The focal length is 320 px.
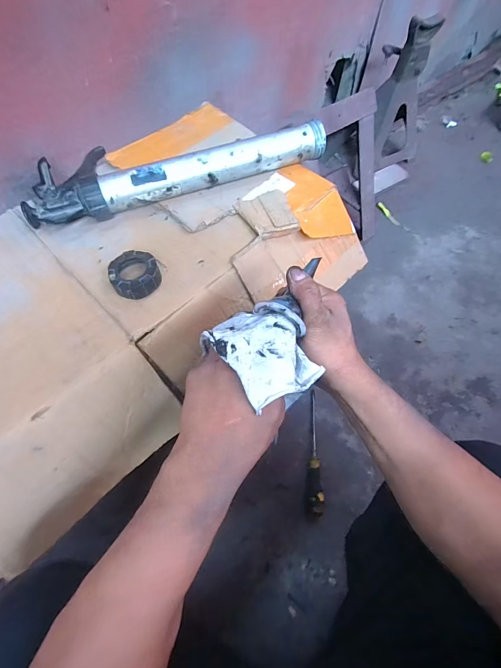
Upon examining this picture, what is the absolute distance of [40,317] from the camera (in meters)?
0.43

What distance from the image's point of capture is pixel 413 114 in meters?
0.97

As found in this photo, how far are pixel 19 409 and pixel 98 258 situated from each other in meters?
0.23

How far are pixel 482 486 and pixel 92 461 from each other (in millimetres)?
412

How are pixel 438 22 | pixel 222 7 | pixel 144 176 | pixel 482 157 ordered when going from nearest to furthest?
1. pixel 144 176
2. pixel 222 7
3. pixel 438 22
4. pixel 482 157

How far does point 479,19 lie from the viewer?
1211 millimetres

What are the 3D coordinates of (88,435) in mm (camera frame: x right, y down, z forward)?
(-199, 124, 397)

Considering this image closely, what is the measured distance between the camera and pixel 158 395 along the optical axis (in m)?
0.43

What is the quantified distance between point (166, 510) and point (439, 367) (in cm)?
72.8

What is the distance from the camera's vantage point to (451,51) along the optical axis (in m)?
1.24

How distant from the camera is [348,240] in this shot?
0.55m

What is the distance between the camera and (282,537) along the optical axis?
0.62 m

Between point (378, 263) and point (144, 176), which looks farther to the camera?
point (378, 263)

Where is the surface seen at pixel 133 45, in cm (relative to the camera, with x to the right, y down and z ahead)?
(-20.1, -49.7, 55.6)

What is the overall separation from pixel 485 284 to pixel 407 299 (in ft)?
0.70

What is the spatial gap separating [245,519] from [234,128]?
74.2 centimetres

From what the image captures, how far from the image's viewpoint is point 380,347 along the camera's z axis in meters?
0.78

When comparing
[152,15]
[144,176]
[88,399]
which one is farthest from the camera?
[152,15]

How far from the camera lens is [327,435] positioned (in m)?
0.68

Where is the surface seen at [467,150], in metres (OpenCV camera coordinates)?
(0.769, -0.650, 1.141)

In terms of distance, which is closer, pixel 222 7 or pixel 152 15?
pixel 152 15

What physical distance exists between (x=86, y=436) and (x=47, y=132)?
1.771 ft

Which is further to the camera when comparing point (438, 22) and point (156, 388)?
point (438, 22)
